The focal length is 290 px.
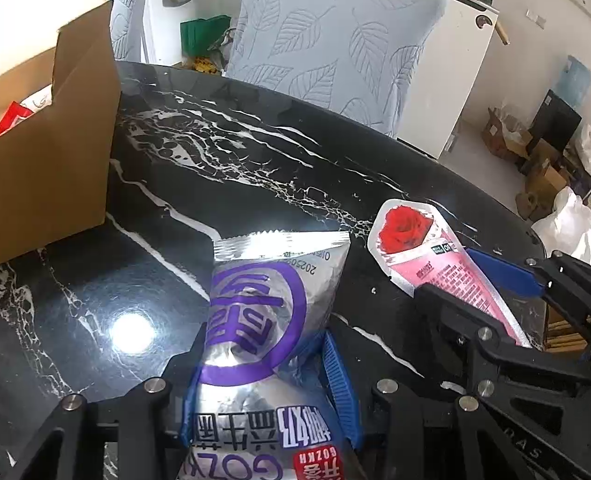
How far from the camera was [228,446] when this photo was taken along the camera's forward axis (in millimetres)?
62

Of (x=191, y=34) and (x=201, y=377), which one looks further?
(x=191, y=34)

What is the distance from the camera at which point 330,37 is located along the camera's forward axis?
0.457m

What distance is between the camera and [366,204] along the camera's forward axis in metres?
0.182

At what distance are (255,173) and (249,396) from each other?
0.483 feet

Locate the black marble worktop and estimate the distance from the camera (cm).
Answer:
(316,166), 19.9 cm

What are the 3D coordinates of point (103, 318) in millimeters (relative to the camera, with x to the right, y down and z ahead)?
(-95, 39, 116)

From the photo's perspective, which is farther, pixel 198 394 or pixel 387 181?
pixel 387 181

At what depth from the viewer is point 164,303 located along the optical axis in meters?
0.127

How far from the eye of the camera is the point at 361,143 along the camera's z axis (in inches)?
8.94

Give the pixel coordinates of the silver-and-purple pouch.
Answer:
(269, 315)

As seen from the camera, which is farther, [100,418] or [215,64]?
[215,64]

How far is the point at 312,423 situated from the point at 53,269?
16.5 cm

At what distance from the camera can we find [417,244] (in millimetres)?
157

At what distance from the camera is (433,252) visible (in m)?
0.154

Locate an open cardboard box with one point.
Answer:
[14,185]

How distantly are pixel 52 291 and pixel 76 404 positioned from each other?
0.331ft

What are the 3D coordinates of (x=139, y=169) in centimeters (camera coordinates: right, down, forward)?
(-11.1, -5.3, 18.0)

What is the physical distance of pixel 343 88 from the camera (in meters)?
0.494
